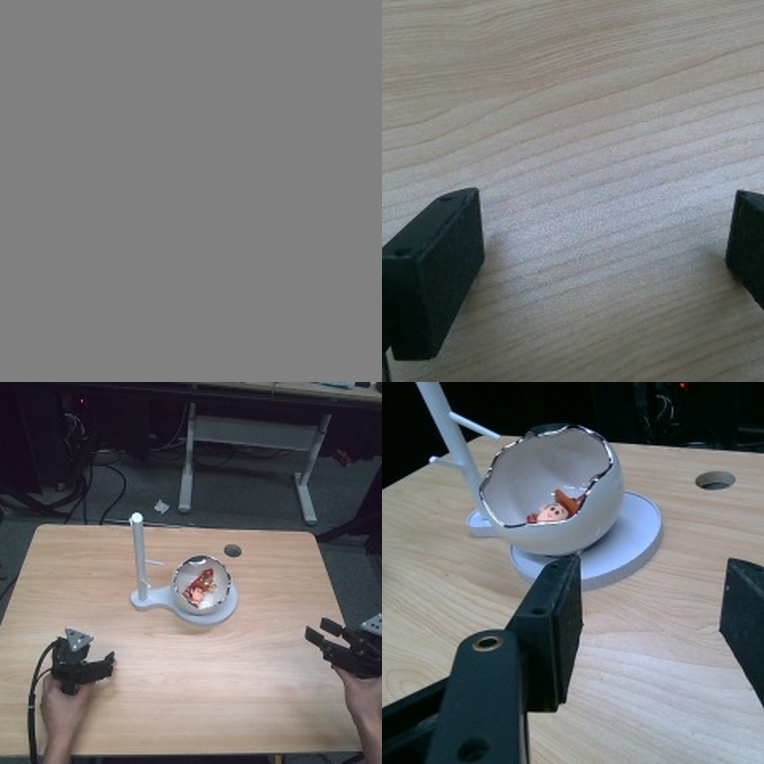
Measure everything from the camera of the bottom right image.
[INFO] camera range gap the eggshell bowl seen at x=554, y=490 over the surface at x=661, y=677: 4.9 inches
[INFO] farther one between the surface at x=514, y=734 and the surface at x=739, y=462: the surface at x=739, y=462
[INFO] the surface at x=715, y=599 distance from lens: 10.9 inches
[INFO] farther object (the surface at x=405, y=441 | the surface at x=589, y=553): the surface at x=405, y=441
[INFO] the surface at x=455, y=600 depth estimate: 14.5 inches
